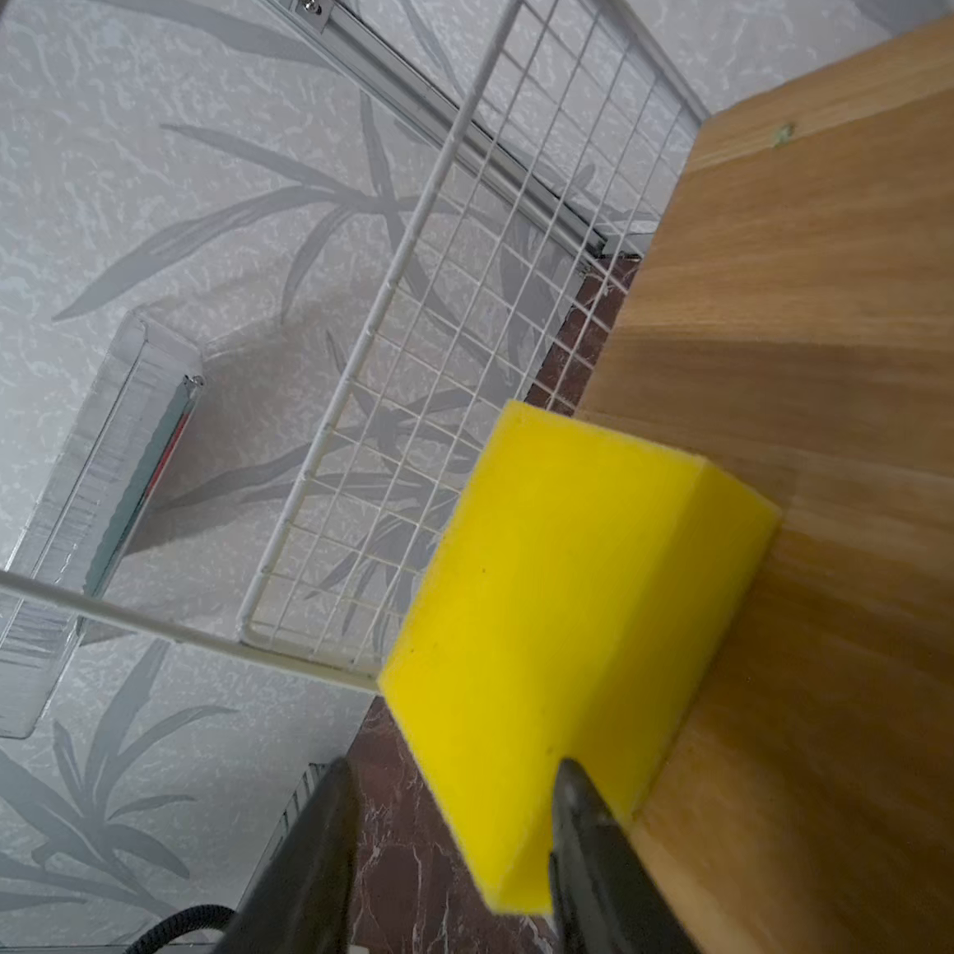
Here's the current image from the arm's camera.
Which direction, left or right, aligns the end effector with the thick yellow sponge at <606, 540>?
Right
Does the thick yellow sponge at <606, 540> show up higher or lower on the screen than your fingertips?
Higher
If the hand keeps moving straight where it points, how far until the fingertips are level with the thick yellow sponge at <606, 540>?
3 cm
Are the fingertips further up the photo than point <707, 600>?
No
